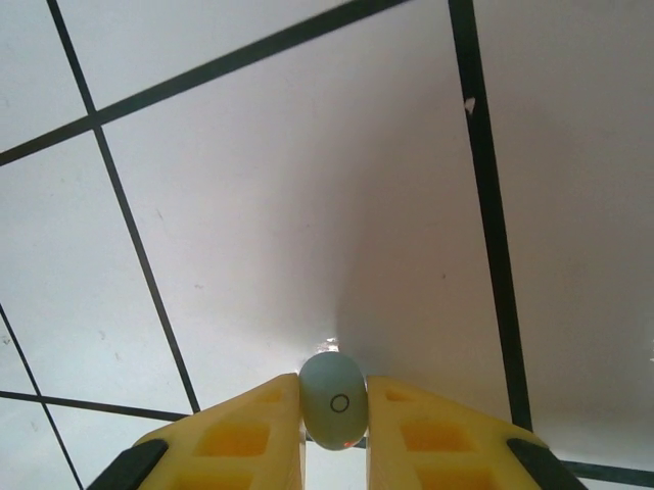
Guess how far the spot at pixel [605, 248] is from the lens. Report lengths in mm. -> Approximately 70 millimetres
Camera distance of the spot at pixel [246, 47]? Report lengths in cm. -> Approximately 8.7 centimetres
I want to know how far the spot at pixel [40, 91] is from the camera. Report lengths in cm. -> Approximately 12.0 centimetres
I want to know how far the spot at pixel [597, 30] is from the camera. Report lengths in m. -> Approximately 0.062 metres
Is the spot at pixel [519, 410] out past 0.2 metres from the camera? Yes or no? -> No
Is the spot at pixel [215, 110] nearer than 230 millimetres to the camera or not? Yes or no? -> Yes
